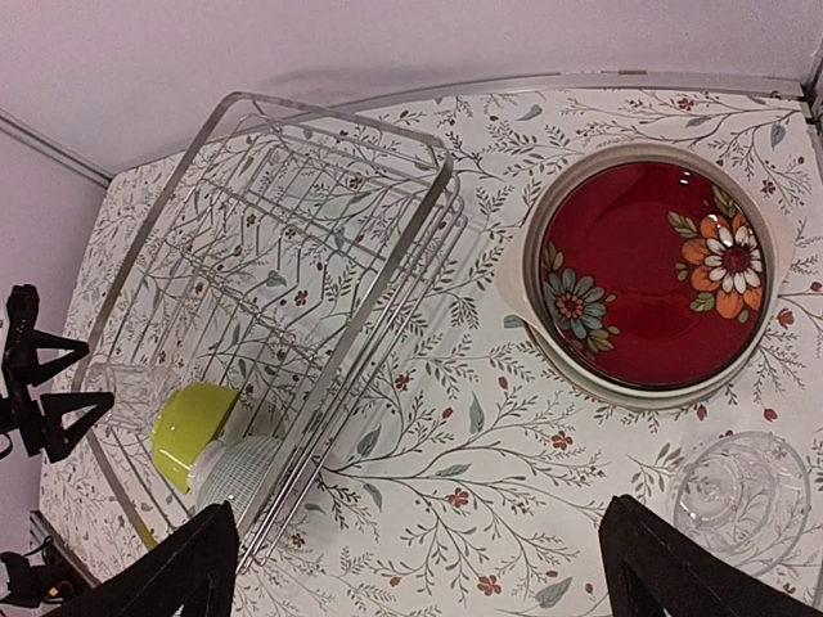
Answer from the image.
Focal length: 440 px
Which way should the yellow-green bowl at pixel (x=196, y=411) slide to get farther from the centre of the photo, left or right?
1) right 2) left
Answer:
2
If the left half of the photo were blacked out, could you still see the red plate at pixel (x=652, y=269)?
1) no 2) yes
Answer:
2
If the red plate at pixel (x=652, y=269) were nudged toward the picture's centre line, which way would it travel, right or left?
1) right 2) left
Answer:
2
